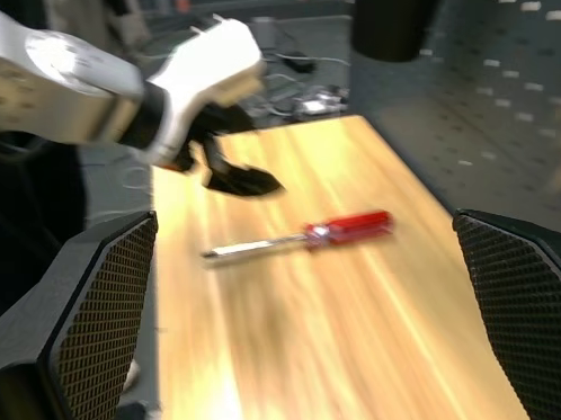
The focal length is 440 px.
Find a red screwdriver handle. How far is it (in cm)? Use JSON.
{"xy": [375, 223], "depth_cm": 41.3}
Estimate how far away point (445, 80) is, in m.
0.424
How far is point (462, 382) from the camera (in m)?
0.300
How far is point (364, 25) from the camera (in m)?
0.357
